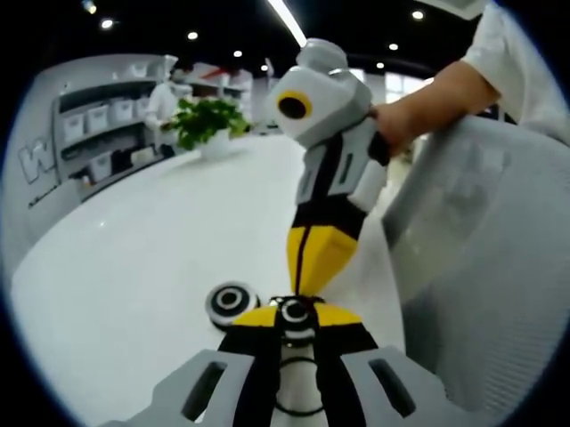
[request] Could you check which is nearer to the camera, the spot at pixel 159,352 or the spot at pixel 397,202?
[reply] The spot at pixel 159,352.
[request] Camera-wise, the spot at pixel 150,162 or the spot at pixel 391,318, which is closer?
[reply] The spot at pixel 391,318.
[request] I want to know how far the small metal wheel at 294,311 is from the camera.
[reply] 12.3 cm.
